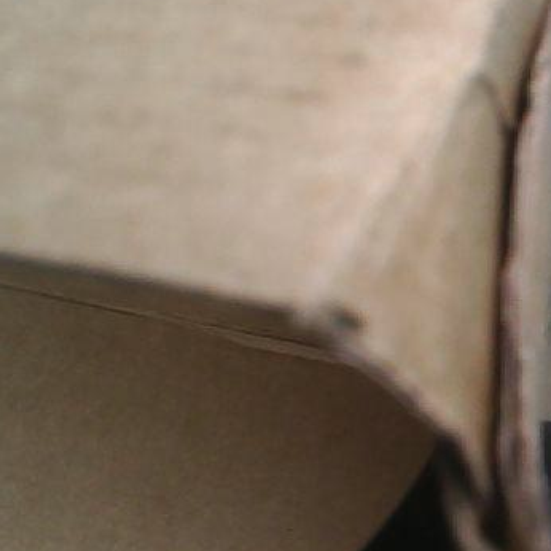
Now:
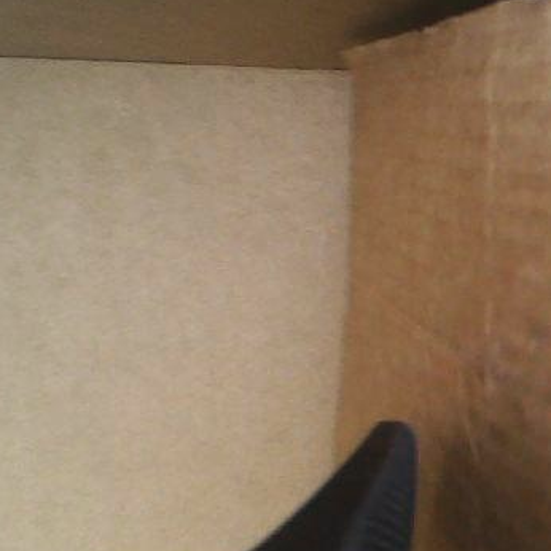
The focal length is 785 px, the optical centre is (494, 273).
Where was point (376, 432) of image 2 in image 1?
on the gripper
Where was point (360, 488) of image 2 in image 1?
on the gripper
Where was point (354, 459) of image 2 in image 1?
on the gripper
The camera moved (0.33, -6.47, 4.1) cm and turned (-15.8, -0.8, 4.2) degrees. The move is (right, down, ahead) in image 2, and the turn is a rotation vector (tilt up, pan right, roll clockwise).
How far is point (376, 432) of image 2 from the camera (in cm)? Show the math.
In image 1: it moves with the camera, so can't triangulate
Estimated depth ≈ 11.3 cm
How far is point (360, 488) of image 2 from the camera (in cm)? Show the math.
In image 1: it moves with the camera, so can't triangulate
Estimated depth ≈ 9.6 cm
